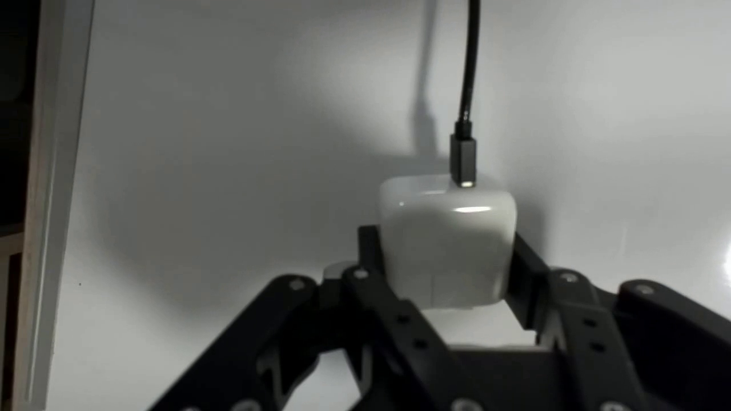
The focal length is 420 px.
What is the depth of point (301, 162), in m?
0.191
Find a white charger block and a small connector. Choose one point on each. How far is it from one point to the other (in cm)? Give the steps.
White charger block: at (448, 223), depth ≈ 14.4 cm
Small connector: at (463, 144), depth ≈ 14.4 cm
Offset in the image plane ≈ 2.8 cm
Depth offset = 14.4 - 14.4 = 0.0 cm
Distance = √(offset in the image plane² + depth offset²) = √(2.8² + 0.0²) = 2.8 cm
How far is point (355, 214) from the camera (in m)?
0.189
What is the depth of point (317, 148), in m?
0.188
